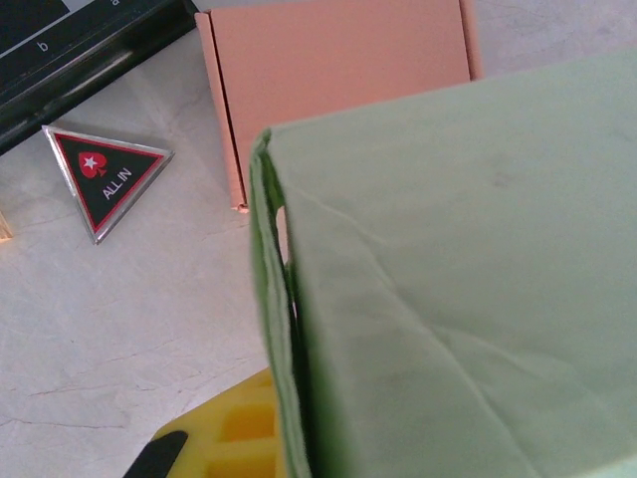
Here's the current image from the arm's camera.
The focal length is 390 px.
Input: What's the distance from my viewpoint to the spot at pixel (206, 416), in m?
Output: Maybe 0.068m.
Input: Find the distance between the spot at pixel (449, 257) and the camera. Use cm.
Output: Maybe 7.3cm.
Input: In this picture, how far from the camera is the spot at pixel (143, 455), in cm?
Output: It's roughly 5.7cm from the lens.
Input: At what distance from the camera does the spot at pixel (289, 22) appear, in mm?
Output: Estimated at 202mm.
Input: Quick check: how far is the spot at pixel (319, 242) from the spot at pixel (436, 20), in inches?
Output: Approximately 7.9in.
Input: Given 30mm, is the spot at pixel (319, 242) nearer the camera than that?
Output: no
